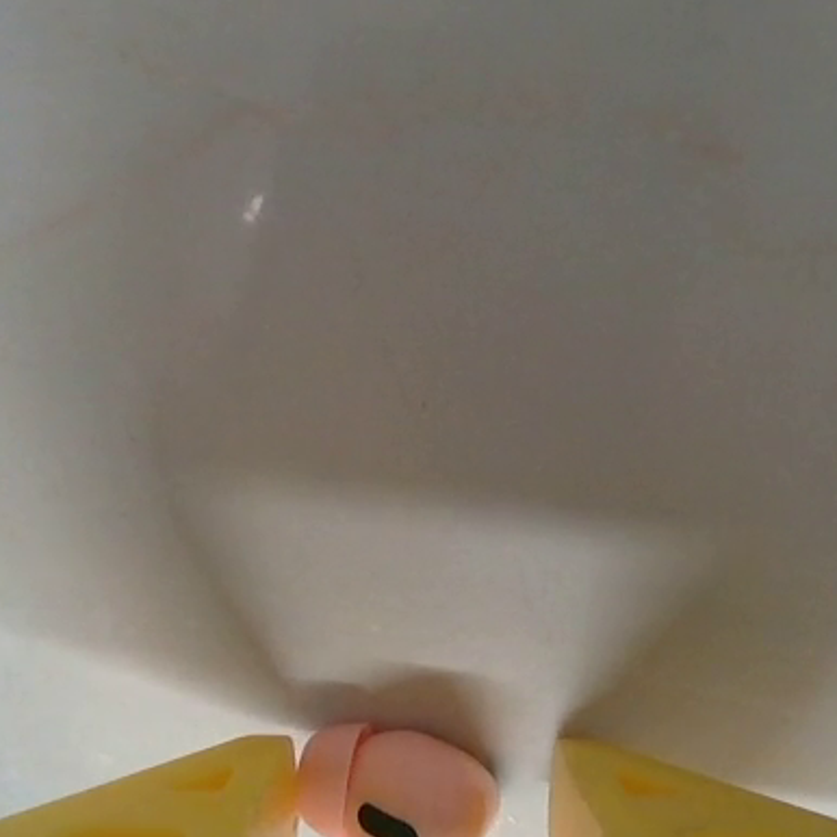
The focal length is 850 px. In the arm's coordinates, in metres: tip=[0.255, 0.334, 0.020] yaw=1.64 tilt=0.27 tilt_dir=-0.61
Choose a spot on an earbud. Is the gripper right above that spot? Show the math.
Earbud: at (400, 796)
Where the gripper would land: (424, 778)
Error right in the picture ≈ -0.002 m
Error up in the picture ≈ 0.005 m (measured parallel to the ground, though from here the point appears below the landing spot)
Picture right, in the arm's axes = (cos(yaw), sin(yaw)) = (cos(1.64), sin(1.64)) = (-0.069, 0.998)
Picture up, in the arm's axes = (-sin(yaw), cos(yaw)) = (-0.998, -0.069)
Move = error right * picture right + error up * picture up = -0.002 * (-0.069, 0.998) + 0.005 * (-0.998, -0.069) = (-0.005, -0.002) m
Goal = tip + move = (0.255, 0.334) + (-0.005, -0.002) = (0.250, 0.332) m
Length of the move = sqrt((-0.005)^2 + (-0.002)^2) = 0.005 m
Lined up (within 0.02 m)? 0.005 < 0.02, so yes
